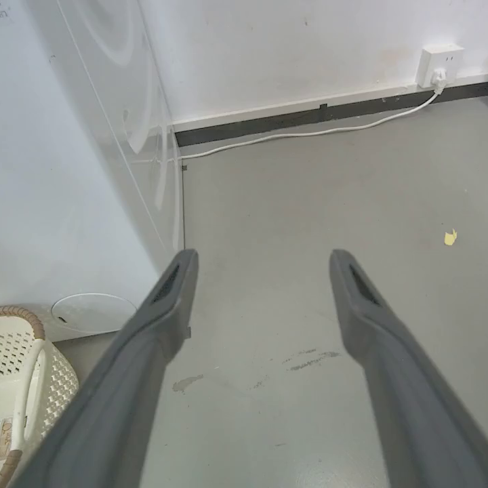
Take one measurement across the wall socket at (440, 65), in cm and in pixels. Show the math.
Physical size ≈ 10.5 cm
Endpoints: (419, 61), (458, 70)
Apparent size = sqrt((458 - 419)^2 + (70 - 61)^2) = 40 px
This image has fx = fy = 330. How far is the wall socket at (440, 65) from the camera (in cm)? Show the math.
Depth = focal length * physical size / apparent size = 330 * 10.5 / 40 = 86.6 cm
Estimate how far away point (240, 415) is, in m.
0.458
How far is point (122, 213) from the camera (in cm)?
34.4
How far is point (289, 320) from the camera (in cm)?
54.7
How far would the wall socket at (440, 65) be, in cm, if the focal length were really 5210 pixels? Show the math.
Depth = focal length * physical size / apparent size = 5210 * 10.5 / 40 = 1367.6 cm
